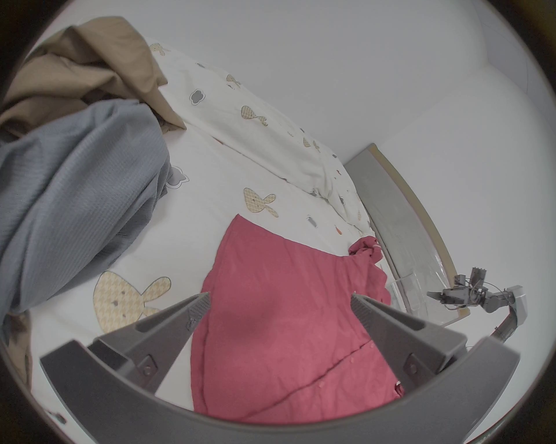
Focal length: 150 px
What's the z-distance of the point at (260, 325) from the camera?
Around 15.1 centimeters.
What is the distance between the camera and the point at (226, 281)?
Around 15.9 centimeters.
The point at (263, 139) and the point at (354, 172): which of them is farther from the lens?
The point at (354, 172).
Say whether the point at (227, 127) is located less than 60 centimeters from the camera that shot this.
Yes.
